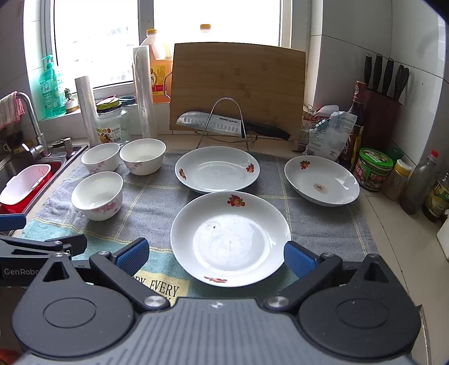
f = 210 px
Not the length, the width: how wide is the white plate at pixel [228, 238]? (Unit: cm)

Looks like 17.9 cm.

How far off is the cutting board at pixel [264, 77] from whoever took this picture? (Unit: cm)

Roughly 47.3 cm.

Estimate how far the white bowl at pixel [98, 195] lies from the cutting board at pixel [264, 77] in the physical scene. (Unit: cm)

~48.2 cm

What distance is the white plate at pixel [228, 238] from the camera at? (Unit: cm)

About 33.1 cm.

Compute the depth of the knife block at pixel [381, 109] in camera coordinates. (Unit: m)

It's about 0.411 m away.

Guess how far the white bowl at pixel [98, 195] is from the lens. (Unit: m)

About 0.382 m from the camera.

